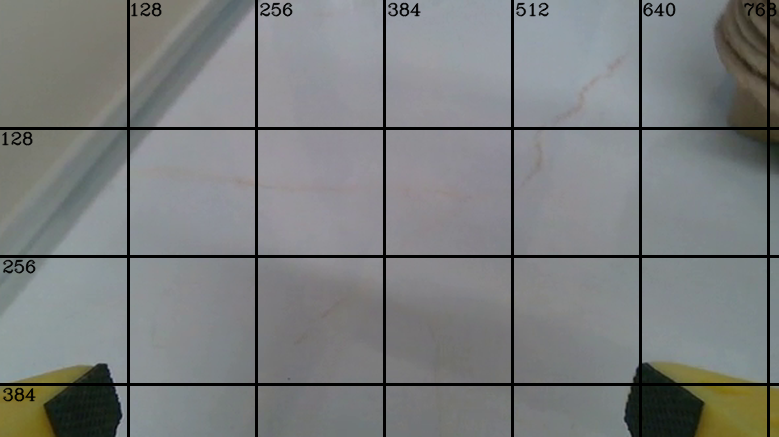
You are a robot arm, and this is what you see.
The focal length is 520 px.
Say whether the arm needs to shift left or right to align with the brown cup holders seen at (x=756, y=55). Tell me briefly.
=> Right, no doubt.
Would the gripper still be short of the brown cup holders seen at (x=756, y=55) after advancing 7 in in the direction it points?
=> No.
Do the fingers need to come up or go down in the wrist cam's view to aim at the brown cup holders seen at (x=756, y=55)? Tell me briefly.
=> Camera frame says up.
